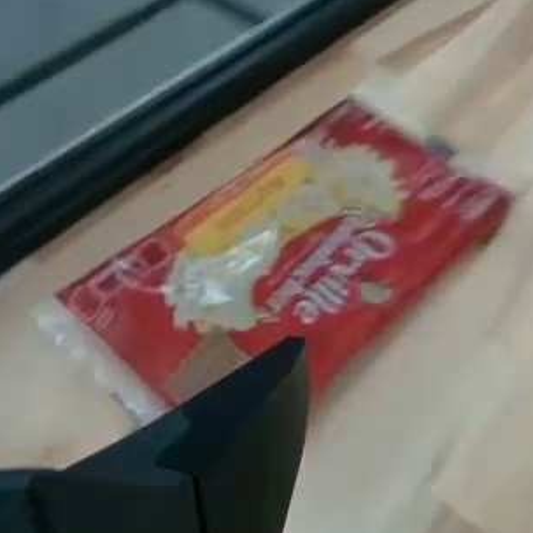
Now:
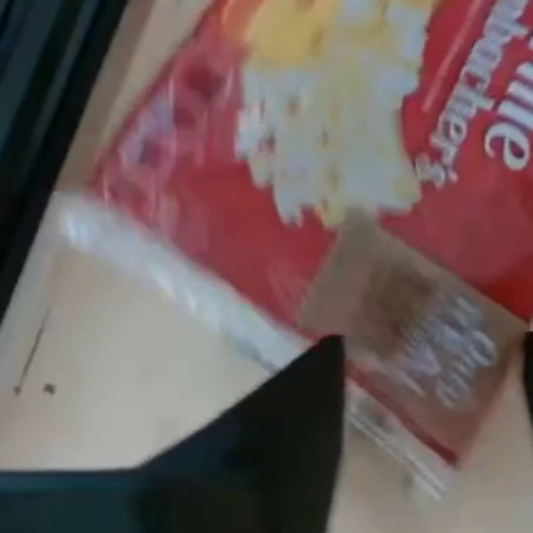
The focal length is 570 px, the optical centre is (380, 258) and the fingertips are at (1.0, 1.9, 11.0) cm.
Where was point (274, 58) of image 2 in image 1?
[197, 251]
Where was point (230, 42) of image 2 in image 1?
[176, 239]
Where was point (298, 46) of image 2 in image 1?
[212, 248]
